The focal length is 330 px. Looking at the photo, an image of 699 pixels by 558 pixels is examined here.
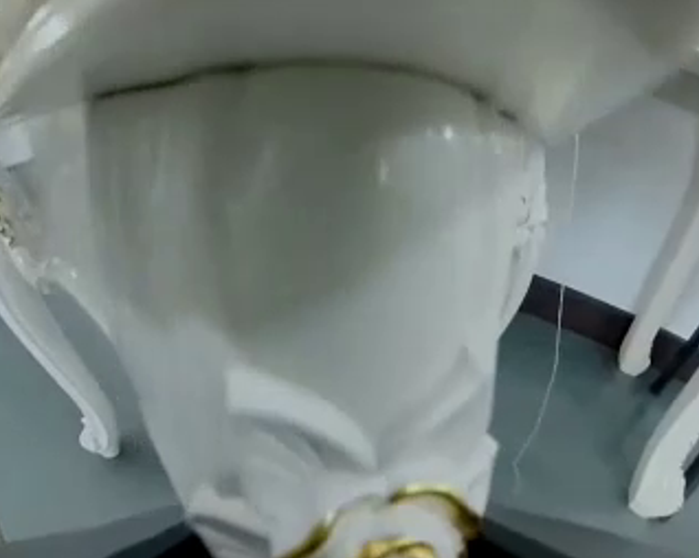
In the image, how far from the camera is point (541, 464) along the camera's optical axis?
0.436 meters

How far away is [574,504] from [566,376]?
10.83 inches

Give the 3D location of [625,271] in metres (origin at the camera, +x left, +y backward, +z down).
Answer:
(-0.621, -0.640, -0.038)

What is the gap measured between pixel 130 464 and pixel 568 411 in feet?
2.402

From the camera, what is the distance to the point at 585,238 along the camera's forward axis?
26.36 inches

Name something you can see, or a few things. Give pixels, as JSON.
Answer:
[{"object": "white carved stool leg", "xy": [308, 297]}]

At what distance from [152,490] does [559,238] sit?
89.8 centimetres

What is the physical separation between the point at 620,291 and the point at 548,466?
0.468 meters

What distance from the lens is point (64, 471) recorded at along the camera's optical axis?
321mm

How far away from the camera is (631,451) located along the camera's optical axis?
1.496ft

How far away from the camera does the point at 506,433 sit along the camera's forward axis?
0.481 metres

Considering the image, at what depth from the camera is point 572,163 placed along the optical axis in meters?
0.647

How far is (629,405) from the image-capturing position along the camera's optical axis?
0.545 meters

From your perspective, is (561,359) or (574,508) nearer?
(574,508)

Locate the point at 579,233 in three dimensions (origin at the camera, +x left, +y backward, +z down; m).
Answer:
(-0.512, -0.675, -0.115)

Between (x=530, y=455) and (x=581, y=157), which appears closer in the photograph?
(x=530, y=455)

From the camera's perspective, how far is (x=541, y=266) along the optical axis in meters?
0.736
